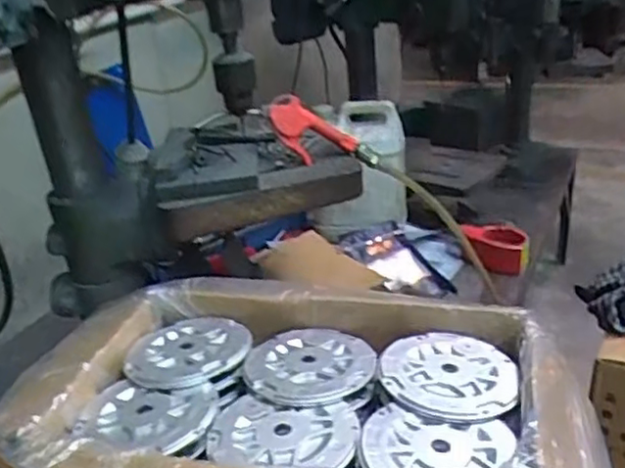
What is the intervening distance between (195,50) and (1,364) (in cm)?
79.8

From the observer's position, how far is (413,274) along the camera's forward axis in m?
1.099

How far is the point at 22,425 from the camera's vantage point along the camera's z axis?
575mm

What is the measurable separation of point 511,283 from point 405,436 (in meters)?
0.623

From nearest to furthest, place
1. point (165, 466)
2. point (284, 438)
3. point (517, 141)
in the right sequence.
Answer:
point (165, 466) < point (284, 438) < point (517, 141)

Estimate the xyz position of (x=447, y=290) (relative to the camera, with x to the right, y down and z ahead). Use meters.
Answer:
(0.232, 0.097, 1.110)

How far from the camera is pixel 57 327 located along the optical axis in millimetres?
1053

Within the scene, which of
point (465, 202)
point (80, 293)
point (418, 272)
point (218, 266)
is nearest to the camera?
point (80, 293)

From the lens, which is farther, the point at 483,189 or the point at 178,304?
the point at 483,189

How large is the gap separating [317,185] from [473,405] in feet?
1.072

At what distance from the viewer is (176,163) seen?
0.802m

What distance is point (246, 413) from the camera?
620 millimetres

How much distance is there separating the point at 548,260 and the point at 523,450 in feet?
5.725

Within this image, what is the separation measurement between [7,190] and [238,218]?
1.830 feet

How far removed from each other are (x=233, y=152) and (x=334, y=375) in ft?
1.129

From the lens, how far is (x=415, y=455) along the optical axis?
54.4 centimetres

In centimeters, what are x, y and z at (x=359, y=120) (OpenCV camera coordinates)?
(8.7, -21.2, 120.7)

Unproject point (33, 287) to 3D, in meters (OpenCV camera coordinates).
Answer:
(-0.550, 0.105, 1.272)

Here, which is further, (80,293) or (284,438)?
(80,293)

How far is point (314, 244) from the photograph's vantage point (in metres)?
1.119

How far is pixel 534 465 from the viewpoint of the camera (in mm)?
481

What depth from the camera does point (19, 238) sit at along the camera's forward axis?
3.933ft

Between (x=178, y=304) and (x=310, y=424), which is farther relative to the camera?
(x=178, y=304)
